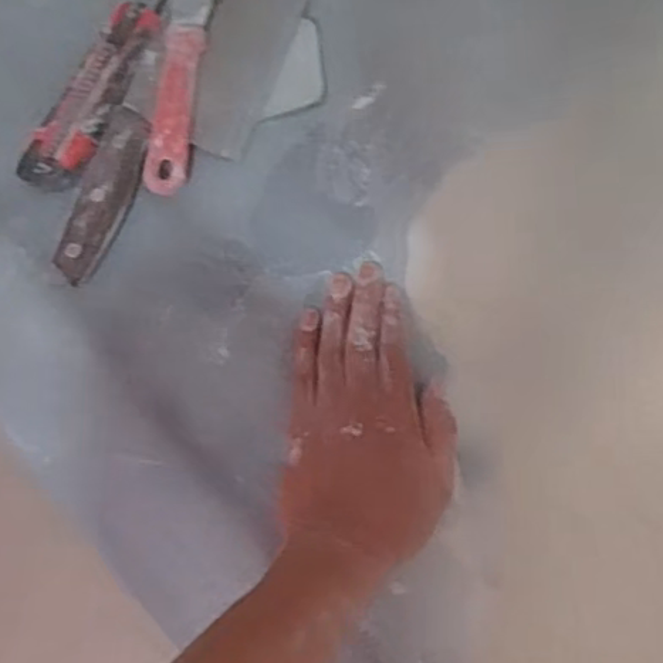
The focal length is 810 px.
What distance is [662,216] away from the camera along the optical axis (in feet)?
1.592

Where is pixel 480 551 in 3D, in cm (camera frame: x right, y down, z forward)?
(9.8, 14.4, 52.5)

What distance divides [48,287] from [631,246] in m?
0.390

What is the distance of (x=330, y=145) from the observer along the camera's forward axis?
560 mm

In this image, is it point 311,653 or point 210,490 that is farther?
point 210,490

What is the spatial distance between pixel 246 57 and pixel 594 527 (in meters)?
0.391

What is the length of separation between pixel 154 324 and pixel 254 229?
0.311ft

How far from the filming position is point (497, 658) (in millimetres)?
510

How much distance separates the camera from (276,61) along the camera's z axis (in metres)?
0.565

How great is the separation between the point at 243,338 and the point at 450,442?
0.519 feet

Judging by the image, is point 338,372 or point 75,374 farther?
point 75,374

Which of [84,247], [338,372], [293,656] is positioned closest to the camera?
[293,656]

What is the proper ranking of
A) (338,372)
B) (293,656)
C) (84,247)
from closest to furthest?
(293,656)
(338,372)
(84,247)

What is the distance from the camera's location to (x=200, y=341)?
0.562m

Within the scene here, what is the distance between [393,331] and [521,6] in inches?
9.99

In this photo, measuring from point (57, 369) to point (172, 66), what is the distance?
22.3 centimetres

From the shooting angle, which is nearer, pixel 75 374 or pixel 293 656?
pixel 293 656

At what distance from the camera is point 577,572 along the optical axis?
1.629ft

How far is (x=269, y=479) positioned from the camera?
21.38 inches

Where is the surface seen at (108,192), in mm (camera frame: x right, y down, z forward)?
(-150, -95, 561)

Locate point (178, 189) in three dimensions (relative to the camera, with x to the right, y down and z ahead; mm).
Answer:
(-104, -98, 563)

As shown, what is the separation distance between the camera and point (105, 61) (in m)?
0.577

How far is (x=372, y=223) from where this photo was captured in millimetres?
550
